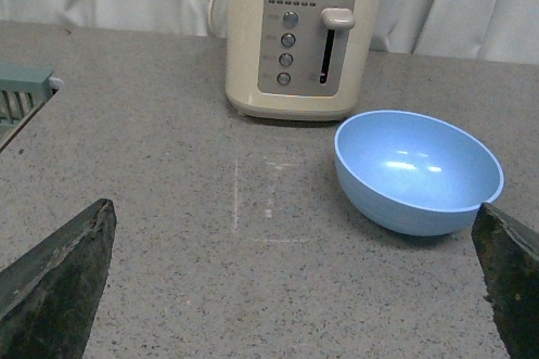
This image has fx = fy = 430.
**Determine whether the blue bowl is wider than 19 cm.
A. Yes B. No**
B

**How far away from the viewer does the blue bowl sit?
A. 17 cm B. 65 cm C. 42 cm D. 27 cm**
C

